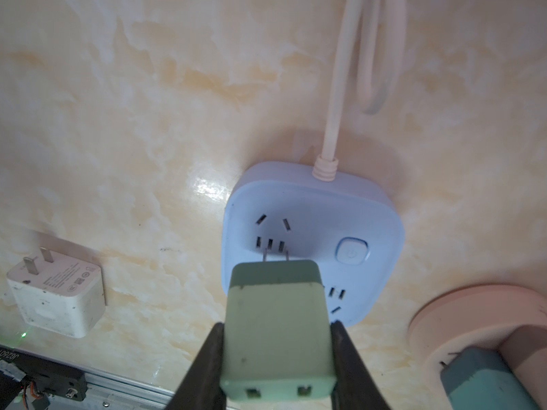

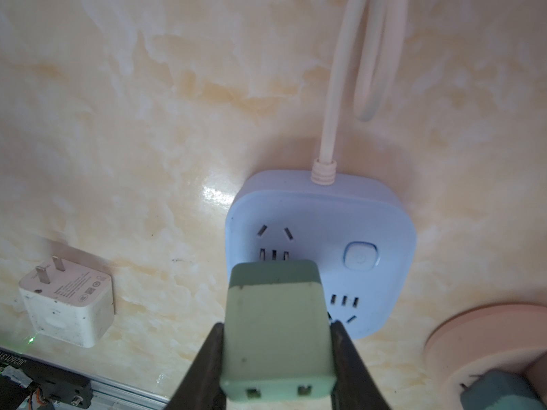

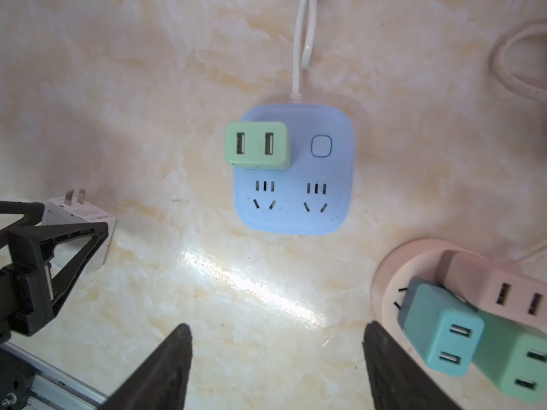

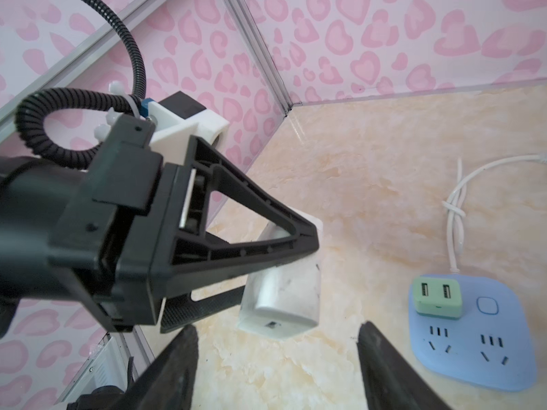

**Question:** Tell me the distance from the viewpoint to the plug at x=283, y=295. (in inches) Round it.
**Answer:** 5 inches.

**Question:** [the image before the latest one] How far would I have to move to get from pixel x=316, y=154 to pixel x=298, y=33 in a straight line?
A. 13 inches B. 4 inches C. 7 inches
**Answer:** B

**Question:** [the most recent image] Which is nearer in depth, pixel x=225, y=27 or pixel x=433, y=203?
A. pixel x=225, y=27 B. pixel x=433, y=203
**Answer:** B

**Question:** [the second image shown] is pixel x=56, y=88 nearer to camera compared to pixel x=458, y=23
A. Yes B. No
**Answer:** B

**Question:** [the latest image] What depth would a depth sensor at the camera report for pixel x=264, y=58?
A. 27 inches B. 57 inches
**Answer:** A

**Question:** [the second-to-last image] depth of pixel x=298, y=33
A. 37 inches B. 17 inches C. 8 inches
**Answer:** C

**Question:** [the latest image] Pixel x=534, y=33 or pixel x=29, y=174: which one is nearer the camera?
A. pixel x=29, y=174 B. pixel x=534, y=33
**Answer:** A

